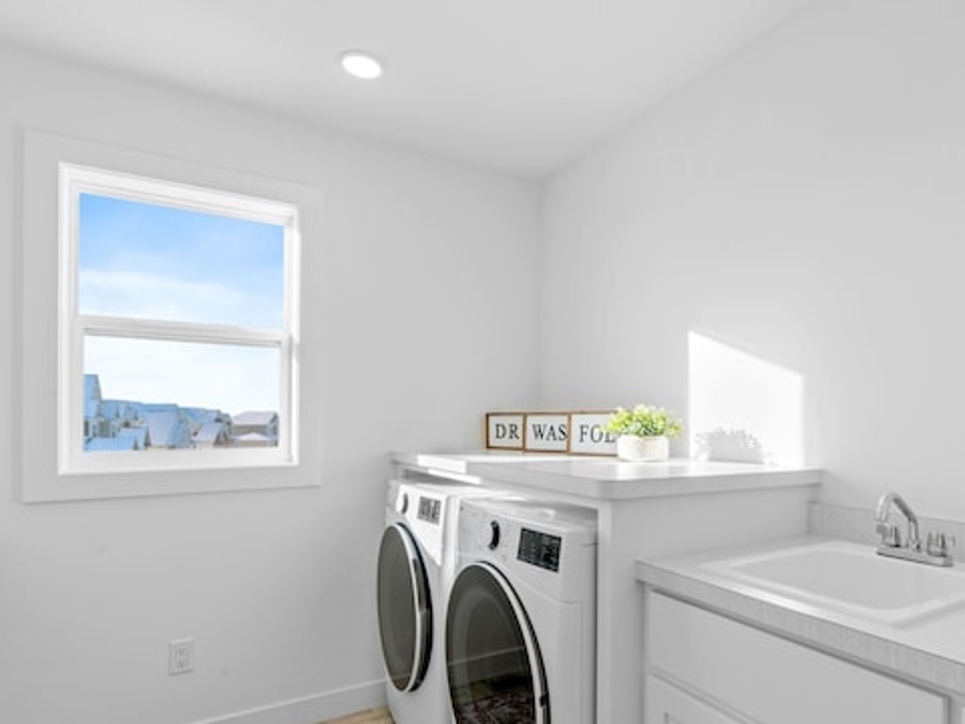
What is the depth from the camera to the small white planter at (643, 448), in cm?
211.1
